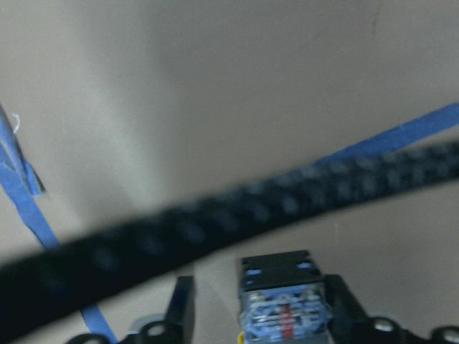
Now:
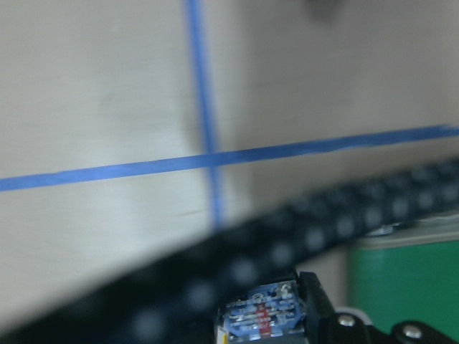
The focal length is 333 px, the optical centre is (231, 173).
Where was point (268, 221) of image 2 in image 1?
moved
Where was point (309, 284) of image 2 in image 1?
on the gripper
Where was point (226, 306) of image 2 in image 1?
moved
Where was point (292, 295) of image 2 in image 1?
moved
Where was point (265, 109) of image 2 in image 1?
out of view
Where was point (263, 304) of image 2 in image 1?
on the gripper
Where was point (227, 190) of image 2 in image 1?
out of view
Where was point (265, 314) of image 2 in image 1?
on the gripper
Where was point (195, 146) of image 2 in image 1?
out of view
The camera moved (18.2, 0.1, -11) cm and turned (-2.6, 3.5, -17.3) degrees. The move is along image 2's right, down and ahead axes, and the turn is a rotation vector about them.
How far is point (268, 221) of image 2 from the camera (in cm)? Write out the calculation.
In image 1: it moved, so can't triangulate
Estimated depth: about 21.4 cm
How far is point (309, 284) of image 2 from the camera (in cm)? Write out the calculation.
In image 1: it moves with the camera, so can't triangulate
Estimated depth: about 14.7 cm
